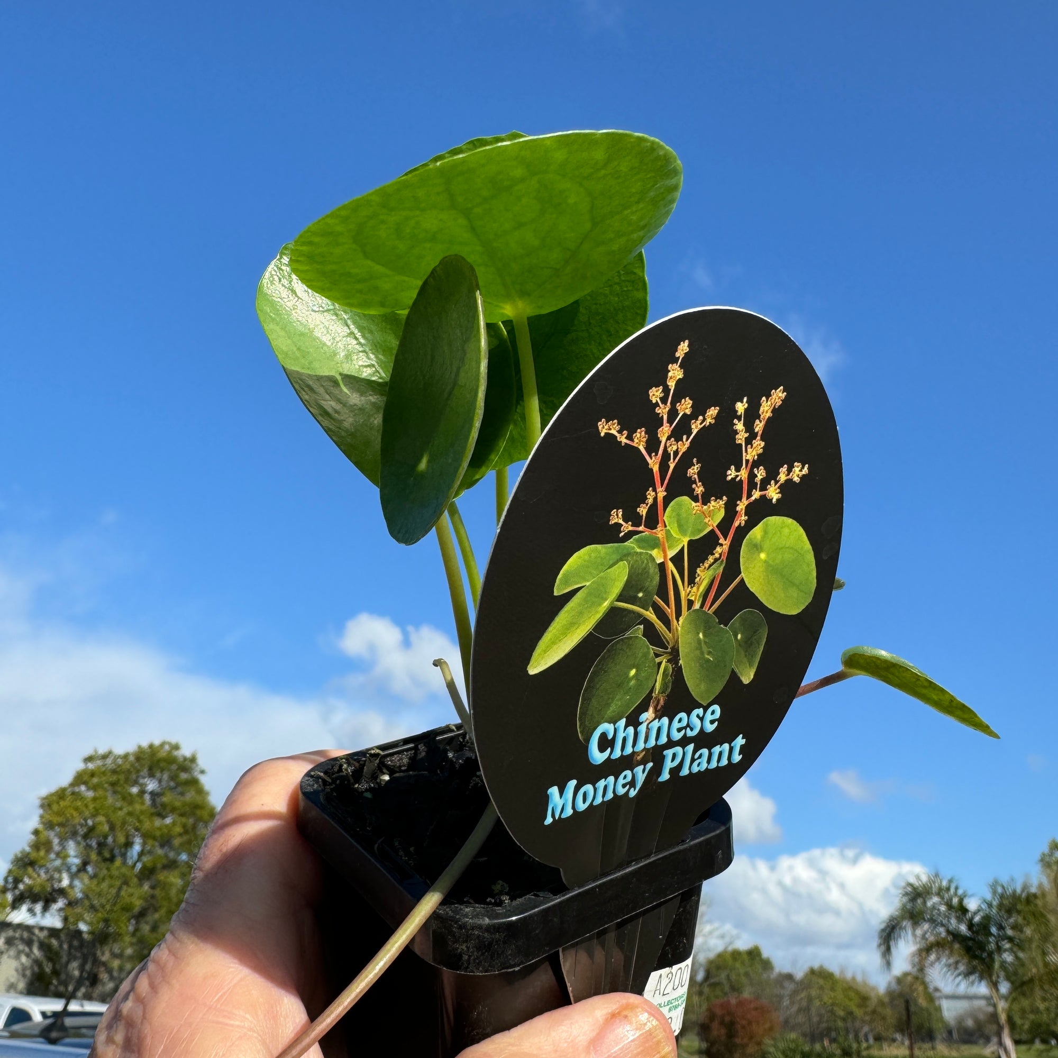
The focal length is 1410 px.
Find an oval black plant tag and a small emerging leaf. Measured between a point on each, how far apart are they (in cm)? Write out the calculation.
Oval black plant tag: pixel (636, 622), depth: about 27.7 cm
Small emerging leaf: pixel (434, 400), depth: about 27.6 cm
Difference in the image plane: about 5.9 cm
Depth difference = 27.7 - 27.6 = 0.1 cm
Total distance = sqrt(difference in the image plane^2 + depth difference^2) = sqrt(5.9^2 + 0.1^2) = 5.9 cm
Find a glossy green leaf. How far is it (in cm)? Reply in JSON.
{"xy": [497, 223], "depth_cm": 27.1}
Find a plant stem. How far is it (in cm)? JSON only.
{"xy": [455, 592], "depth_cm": 32.0}
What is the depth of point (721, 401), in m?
0.276
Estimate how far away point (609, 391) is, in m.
0.255
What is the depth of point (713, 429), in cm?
27.6
